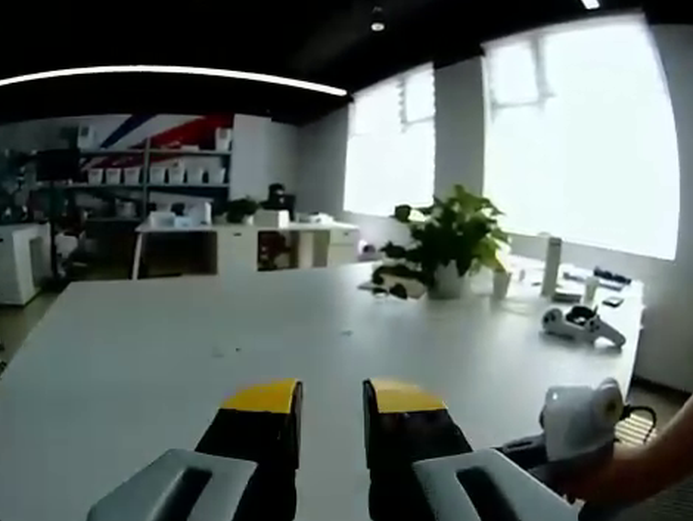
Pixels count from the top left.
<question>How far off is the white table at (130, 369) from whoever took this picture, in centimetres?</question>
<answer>The white table at (130, 369) sits about 41.2 centimetres away.</answer>
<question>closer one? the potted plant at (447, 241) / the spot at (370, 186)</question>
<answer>The closer one is the potted plant at (447, 241).</answer>
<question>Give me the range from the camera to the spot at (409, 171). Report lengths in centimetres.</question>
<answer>About 359.0 centimetres from the camera.</answer>
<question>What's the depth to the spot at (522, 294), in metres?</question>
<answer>0.983 metres or so.</answer>
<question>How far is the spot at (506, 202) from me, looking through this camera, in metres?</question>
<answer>It's about 2.590 metres away.</answer>
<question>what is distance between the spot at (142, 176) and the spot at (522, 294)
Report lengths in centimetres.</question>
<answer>I get 461.9 centimetres.</answer>
